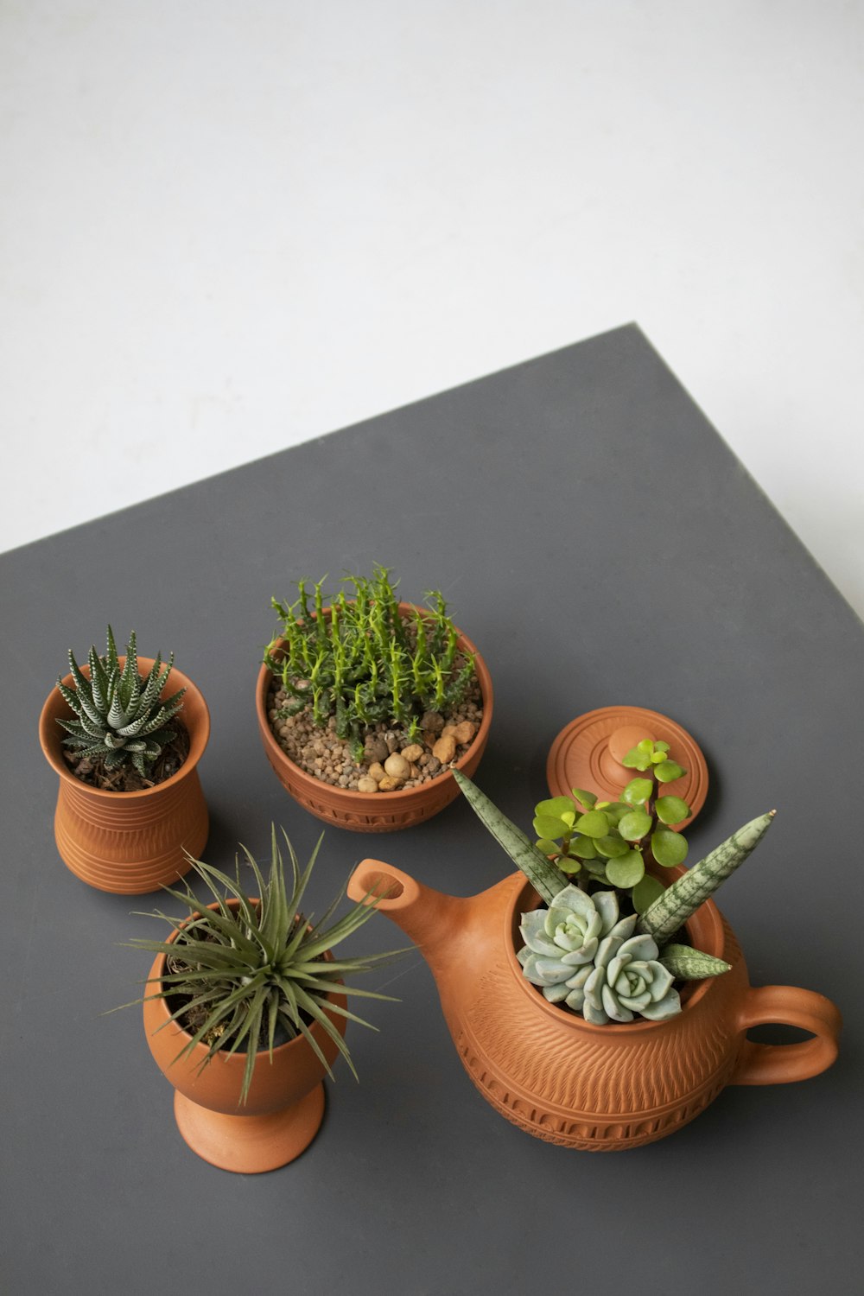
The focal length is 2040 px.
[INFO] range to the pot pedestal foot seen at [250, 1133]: 40.6 in
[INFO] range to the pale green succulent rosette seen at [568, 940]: 36.8 in
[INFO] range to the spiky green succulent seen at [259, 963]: 37.5 in
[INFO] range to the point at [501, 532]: 50.5 in
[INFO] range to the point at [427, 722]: 43.9 in
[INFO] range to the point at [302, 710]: 44.3 in
